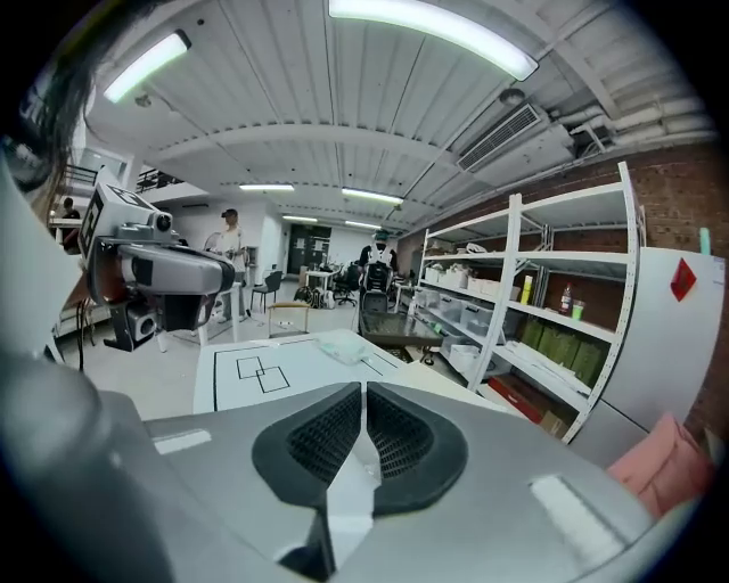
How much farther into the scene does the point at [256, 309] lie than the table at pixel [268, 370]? 2.67 m
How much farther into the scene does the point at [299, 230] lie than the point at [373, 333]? 3.92 m
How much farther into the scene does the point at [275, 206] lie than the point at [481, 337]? 3.33 m
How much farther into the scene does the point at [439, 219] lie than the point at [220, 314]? 1.39 m
